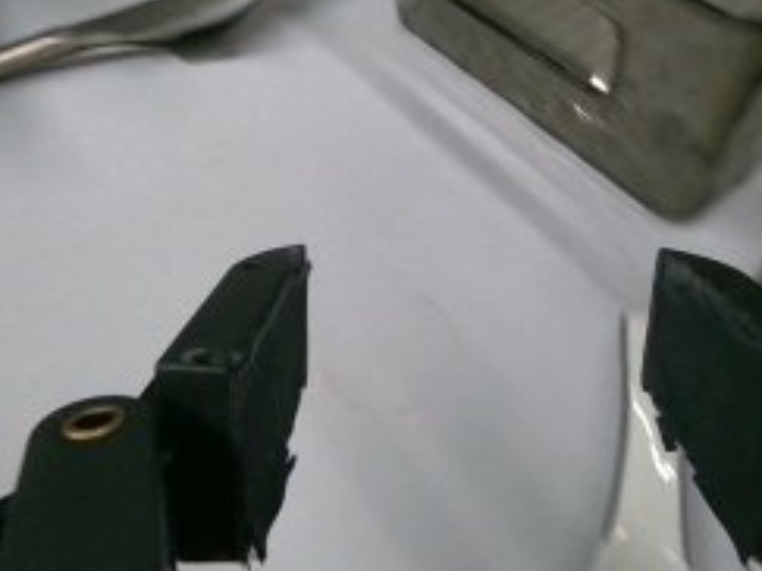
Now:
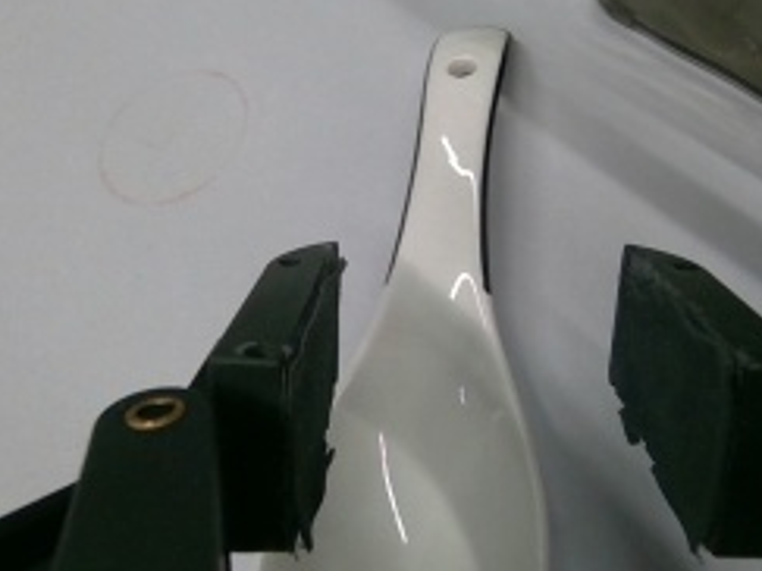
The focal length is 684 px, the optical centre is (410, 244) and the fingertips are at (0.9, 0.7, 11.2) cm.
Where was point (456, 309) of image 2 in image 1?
out of view
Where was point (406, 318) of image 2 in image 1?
out of view
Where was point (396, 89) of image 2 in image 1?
[585, 347]
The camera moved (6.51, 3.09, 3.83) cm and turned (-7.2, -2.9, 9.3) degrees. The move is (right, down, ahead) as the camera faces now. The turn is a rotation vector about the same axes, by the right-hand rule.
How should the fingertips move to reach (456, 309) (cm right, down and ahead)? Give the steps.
In image 1: out of view, so can't triangulate
Depth by eye: about 11.0 cm
Right of the camera = (x - centre x) * depth / focal length = (456 - 410) * 11.0 / 684 = 0.7 cm
Down from the camera = (y - centre y) * depth / focal length = (309 - 244) * 11.0 / 684 = 1.0 cm
From the fingertips = (right, down, depth) - fingertips = (0.7, 1.0, 11.0) - (0.9, 0.7, 11.2) = (-0.2, 0.3, -0.2) cm
Between the fingers? yes
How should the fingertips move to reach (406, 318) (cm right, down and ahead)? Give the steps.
In image 1: out of view, so can't triangulate
Depth by eye: about 10.5 cm
Right of the camera = (x - centre x) * depth / focal length = (406 - 410) * 10.5 / 684 = -0.1 cm
Down from the camera = (y - centre y) * depth / focal length = (318 - 244) * 10.5 / 684 = 1.1 cm
From the fingertips = (right, down, depth) - fingertips = (-0.1, 1.1, 10.5) - (0.9, 0.7, 11.2) = (-1.0, 0.4, -0.7) cm
Between the fingers? yes
